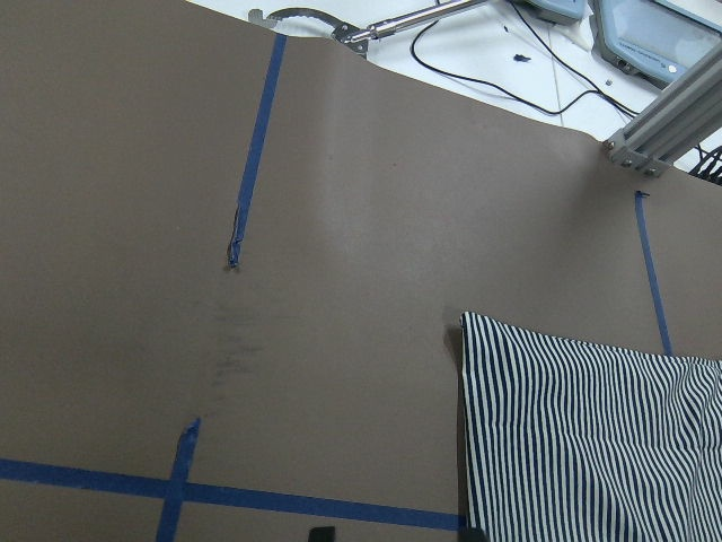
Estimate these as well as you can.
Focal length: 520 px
<question>Range to point (343, 434)? No need to be exact.</question>
<answer>~35 centimetres.</answer>
<question>Can you tell me which is farther away, point (554, 396) or point (72, 293)?</question>
<answer>Point (554, 396).</answer>
<question>Of point (328, 412) and point (644, 281), which has the smaller depth?</question>
<answer>Point (328, 412).</answer>
<question>I want to know how far point (305, 471) is from the camera. No need to be exact.</question>
<answer>~33 centimetres.</answer>
<question>I need the actual distance from point (354, 378) to point (343, 434), not the on-screen one. No need to be exact.</question>
<answer>~4 centimetres.</answer>
<question>So how far away from us is point (354, 378) in this picture? No need to be exact.</question>
<answer>~37 centimetres.</answer>
